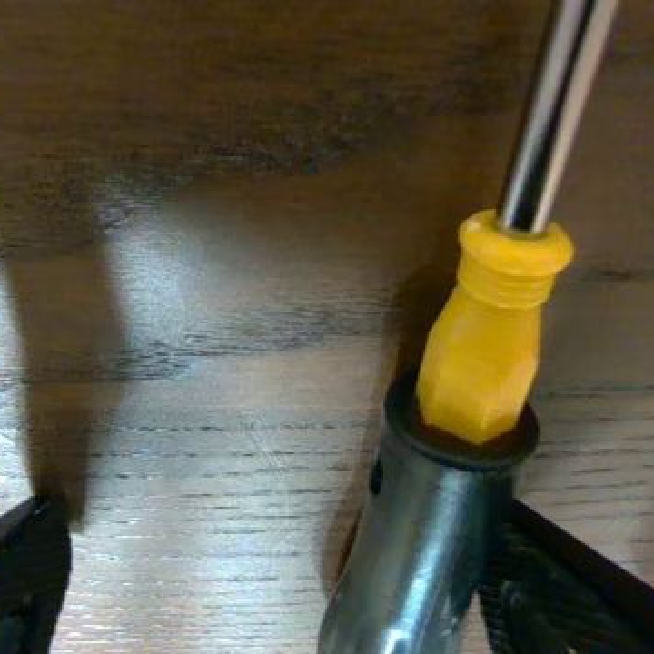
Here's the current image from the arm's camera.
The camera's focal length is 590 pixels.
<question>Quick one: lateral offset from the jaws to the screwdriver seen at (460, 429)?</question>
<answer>About 0.022 meters to the right.</answer>
